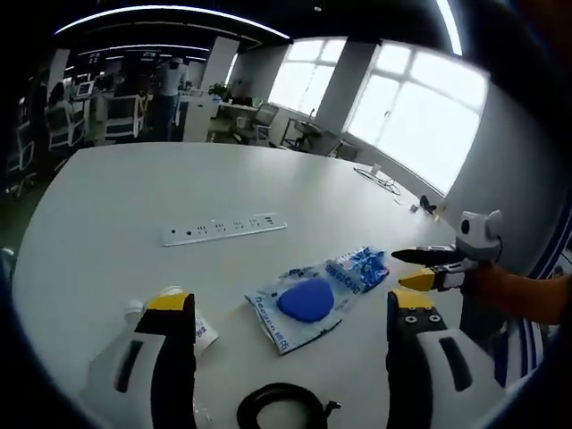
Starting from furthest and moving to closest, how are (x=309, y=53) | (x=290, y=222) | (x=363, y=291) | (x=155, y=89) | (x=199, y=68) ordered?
(x=199, y=68)
(x=309, y=53)
(x=155, y=89)
(x=290, y=222)
(x=363, y=291)

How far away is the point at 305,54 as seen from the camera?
2.926 metres

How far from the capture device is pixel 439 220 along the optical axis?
1.199 meters

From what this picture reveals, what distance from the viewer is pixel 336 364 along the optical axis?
21.3cm

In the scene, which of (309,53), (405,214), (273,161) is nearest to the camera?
(273,161)

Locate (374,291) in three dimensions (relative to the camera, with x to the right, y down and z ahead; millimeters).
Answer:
(188, 179, 370)

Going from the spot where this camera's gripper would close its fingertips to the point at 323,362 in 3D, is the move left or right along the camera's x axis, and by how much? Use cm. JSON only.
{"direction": "right", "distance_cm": 5.0}

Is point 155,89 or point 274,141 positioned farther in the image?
point 274,141

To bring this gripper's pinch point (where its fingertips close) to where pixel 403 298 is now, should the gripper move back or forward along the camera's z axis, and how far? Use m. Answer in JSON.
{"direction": "back", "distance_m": 0.035}

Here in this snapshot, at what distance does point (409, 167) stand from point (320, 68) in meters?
2.470

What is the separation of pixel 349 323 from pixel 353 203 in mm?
543

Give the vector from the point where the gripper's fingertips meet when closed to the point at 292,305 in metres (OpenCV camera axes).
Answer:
(0.005, 0.097, 0.150)

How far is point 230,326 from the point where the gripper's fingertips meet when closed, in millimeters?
170

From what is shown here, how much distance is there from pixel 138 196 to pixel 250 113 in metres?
3.106

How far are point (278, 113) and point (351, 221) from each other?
3.667 m

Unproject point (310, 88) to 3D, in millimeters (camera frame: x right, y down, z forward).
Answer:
(370, -2347, 3009)

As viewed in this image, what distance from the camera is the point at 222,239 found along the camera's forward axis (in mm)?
357

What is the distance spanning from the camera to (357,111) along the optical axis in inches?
93.61

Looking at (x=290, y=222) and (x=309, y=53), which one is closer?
(x=290, y=222)

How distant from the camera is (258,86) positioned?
165.43 inches

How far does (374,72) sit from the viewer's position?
199.2cm

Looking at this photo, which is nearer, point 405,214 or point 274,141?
point 405,214

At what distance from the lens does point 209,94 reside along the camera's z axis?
104.34 inches

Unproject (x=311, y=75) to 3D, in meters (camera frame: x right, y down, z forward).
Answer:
(0.395, -2.654, 2.930)

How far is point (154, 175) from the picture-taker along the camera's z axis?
0.438m

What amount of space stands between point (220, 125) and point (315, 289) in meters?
4.723

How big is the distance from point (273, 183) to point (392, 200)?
78.2 cm
